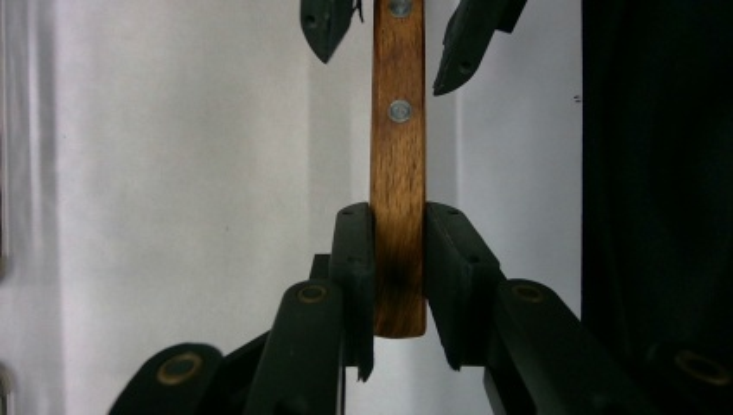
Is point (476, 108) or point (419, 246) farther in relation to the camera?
point (476, 108)

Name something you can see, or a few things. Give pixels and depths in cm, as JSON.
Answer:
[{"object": "riveted wooden handle", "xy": [398, 173], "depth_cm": 8.6}]

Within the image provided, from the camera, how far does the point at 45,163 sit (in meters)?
0.161

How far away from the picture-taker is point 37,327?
163mm

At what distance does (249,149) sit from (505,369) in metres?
0.127

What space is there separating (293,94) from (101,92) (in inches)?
3.30

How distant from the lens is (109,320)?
16.1 cm

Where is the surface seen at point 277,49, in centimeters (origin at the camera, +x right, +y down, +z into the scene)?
(-3.7, -6.5, 15.4)

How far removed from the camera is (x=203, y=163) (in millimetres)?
157

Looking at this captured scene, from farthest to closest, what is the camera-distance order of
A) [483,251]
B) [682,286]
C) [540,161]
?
[682,286]
[540,161]
[483,251]

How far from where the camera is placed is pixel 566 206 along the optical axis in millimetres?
147

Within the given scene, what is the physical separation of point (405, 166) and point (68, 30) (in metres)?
0.169

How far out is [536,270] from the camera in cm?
14.9

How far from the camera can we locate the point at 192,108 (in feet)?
0.514

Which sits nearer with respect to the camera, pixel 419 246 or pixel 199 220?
pixel 419 246

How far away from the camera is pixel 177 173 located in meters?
0.158

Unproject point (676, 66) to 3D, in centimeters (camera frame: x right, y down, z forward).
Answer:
(13.6, -6.2, 16.3)

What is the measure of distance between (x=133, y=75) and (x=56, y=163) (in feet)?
0.169
